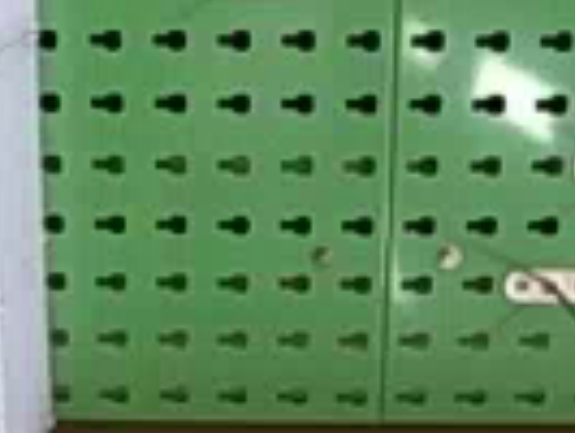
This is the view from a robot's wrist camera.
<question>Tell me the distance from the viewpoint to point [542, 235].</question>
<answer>Depth: 0.810 metres.</answer>
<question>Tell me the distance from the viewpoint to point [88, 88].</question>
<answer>Depth: 0.748 metres.</answer>
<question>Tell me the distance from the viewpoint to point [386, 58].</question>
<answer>Depth: 0.756 metres.</answer>
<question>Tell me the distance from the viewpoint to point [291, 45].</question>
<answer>Depth: 0.751 metres.</answer>
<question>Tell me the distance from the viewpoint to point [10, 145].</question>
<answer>Depth: 0.666 metres.</answer>
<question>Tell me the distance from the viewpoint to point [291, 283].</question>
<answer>Depth: 0.816 metres.</answer>
